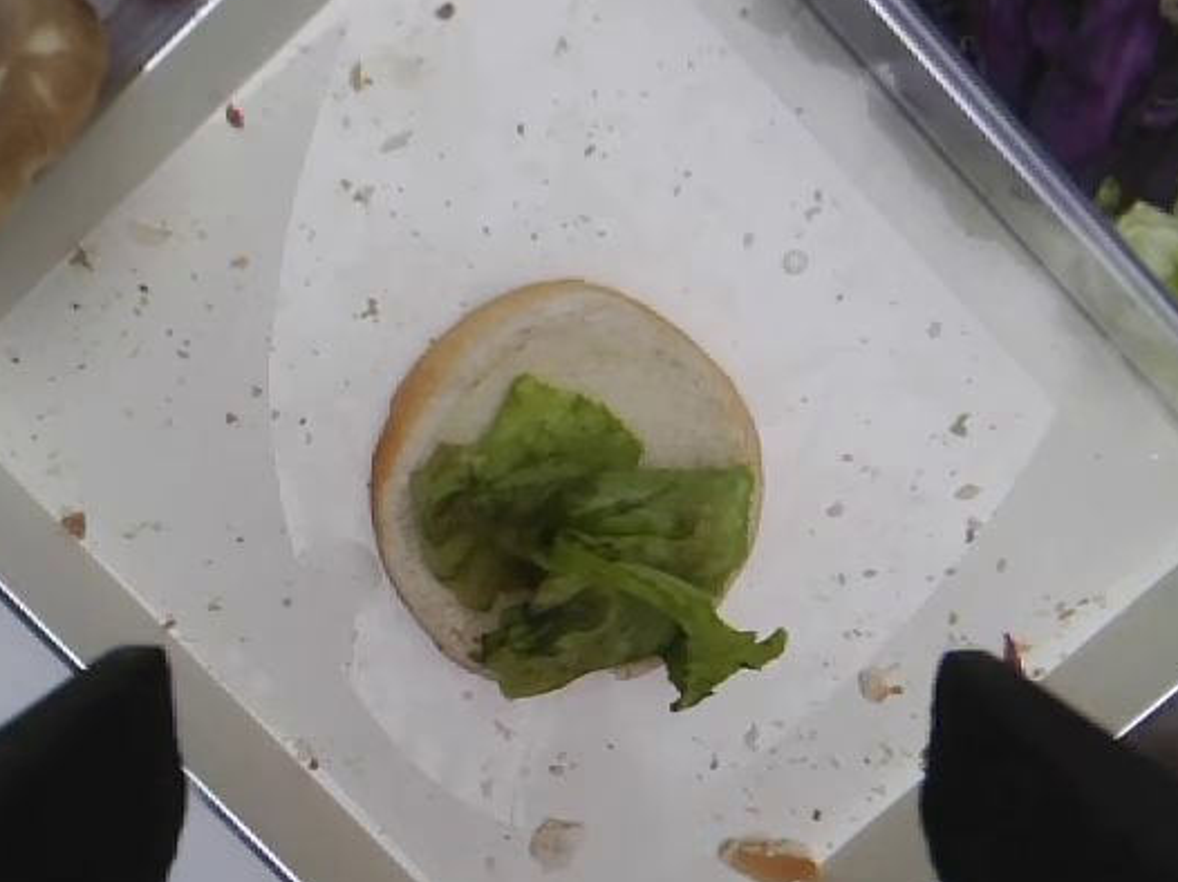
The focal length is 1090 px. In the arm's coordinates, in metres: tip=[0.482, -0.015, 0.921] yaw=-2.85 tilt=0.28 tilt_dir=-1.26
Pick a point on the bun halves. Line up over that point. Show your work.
Bun halves: at (605, 366)
Going straight down, the gripper lands at: (552, 538)
Gap right in the picture ≈ 0.012 m
Gap up in the picture ≈ 0.036 m
Picture right, in the arm's axes = (cos(yaw), sin(yaw)) = (cos(-2.85), sin(-2.85)) = (-0.958, -0.287)
Picture up, in the arm's axes = (-sin(yaw), cos(yaw)) = (0.287, -0.958)
Move = gap right × picture right + gap up × picture up = 0.012 × (-0.958, -0.287) + 0.036 × (0.287, -0.958) = (-0.001, -0.038) m
Target = tip + move = (0.482, -0.015) + (-0.001, -0.038) = (0.481, -0.053) m
Distance to move = √((-0.001)² + (-0.038)²) = 0.038 m
Already lined up (within 0.02 m)? 0.038 ≥ 0.02, so no
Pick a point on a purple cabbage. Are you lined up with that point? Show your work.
Purple cabbage: at (1087, 30)
Going straight down, the gripper lands at: (552, 538)
Gap right in the picture ≈ 0.113 m
Gap up in the picture ≈ 0.108 m
Picture right, in the arm's axes = (cos(yaw), sin(yaw)) = (cos(-2.85), sin(-2.85)) = (-0.958, -0.287)
Picture up, in the arm's axes = (-sin(yaw), cos(yaw)) = (0.287, -0.958)
Move = gap right × picture right + gap up × picture up = 0.113 × (-0.958, -0.287) + 0.108 × (0.287, -0.958) = (-0.077, -0.136) m
Target = tip + move = (0.482, -0.015) + (-0.077, -0.136) = (0.405, -0.151) m
Distance to move = √((-0.077)² + (-0.136)²) = 0.156 m
Lined up (within 0.02 m)? 0.156 ≥ 0.02, so no
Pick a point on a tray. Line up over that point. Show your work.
Tray: at (34, 578)
Going straight down, the gripper lands at: (552, 538)
Gap right in the picture ≈ -0.118 m
Gap up in the picture ≈ -0.013 m
Picture right, in the arm's axes = (cos(yaw), sin(yaw)) = (cos(-2.85), sin(-2.85)) = (-0.958, -0.287)
Picture up, in the arm's axes = (-sin(yaw), cos(yaw)) = (0.287, -0.958)
Move = gap right × picture right + gap up × picture up = -0.118 × (-0.958, -0.287) + (-0.013) × (0.287, -0.958) = (0.109, 0.046) m
Target = tip + move = (0.482, -0.015) + (0.109, 0.046) = (0.591, 0.031) m
Distance to move = √(0.109² + 0.046²) = 0.118 m
Already lined up (within 0.02 m)? 0.118 ≥ 0.02, so no
